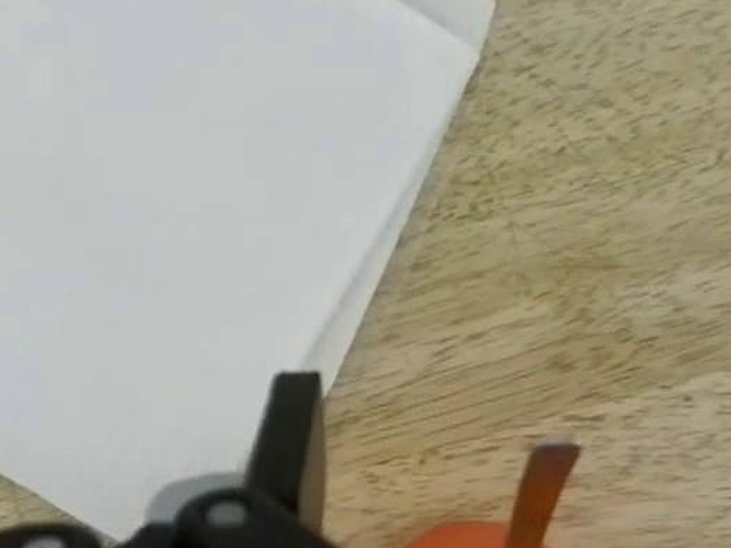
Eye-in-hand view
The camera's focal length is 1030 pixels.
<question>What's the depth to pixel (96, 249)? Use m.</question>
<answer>Roughly 0.280 m.</answer>
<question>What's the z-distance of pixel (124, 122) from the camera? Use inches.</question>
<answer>I'd estimate 11.1 in.</answer>
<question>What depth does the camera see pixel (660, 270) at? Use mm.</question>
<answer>Roughly 288 mm from the viewpoint.</answer>
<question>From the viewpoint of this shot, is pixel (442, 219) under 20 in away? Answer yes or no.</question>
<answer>yes</answer>
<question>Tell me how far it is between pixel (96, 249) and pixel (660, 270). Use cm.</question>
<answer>Around 15.6 cm.</answer>
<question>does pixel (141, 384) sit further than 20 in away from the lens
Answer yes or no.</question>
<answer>no</answer>
